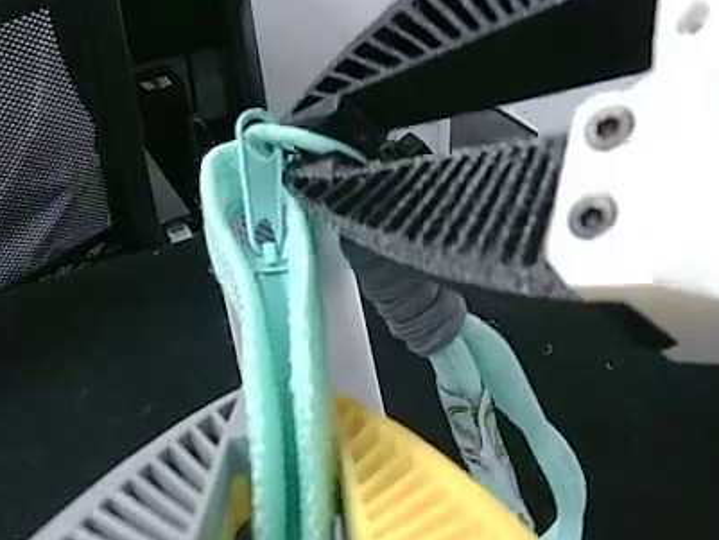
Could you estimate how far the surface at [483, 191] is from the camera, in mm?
About 113 mm.
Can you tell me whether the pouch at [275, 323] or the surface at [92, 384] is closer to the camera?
the pouch at [275, 323]
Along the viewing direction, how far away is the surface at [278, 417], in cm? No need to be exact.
11 cm from the camera.
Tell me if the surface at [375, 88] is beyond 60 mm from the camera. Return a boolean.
true
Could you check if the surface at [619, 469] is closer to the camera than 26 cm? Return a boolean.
false
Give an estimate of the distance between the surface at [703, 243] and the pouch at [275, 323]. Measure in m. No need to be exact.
I'd say 0.06 m.
